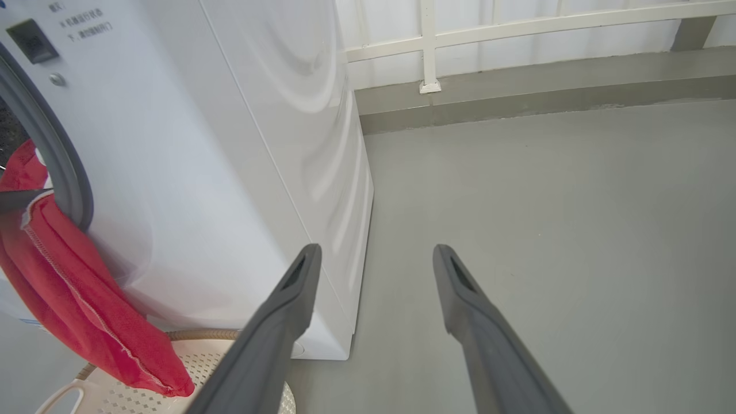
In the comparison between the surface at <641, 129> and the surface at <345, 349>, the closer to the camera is the surface at <345, 349>.
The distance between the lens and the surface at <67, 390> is thirty-four centimetres.
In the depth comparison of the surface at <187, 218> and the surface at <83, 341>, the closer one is the surface at <187, 218>.
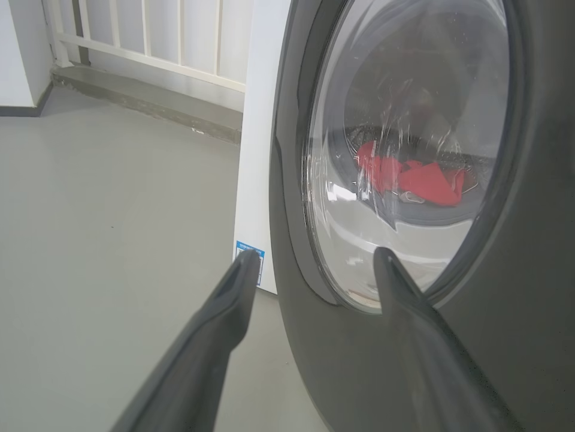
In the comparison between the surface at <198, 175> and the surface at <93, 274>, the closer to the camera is the surface at <93, 274>.
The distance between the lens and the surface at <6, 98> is one hundred twenty-four centimetres.
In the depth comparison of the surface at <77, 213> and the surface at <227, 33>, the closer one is the surface at <77, 213>.
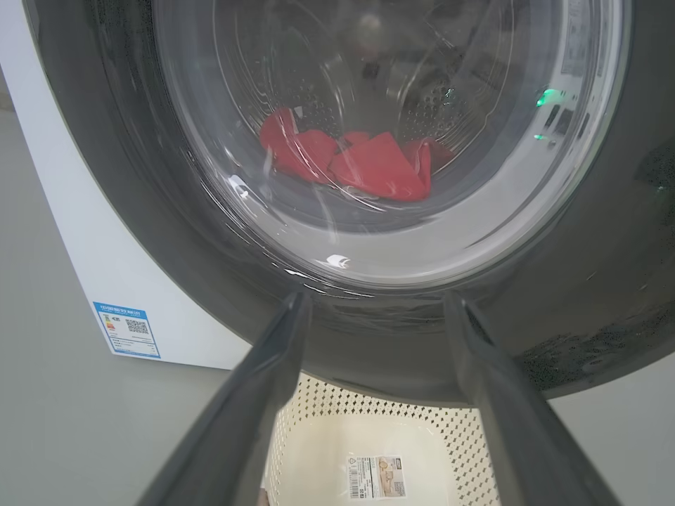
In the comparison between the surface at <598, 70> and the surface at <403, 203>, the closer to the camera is the surface at <598, 70>.
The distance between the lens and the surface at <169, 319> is fifty centimetres.
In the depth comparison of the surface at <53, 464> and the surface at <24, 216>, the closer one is the surface at <53, 464>.
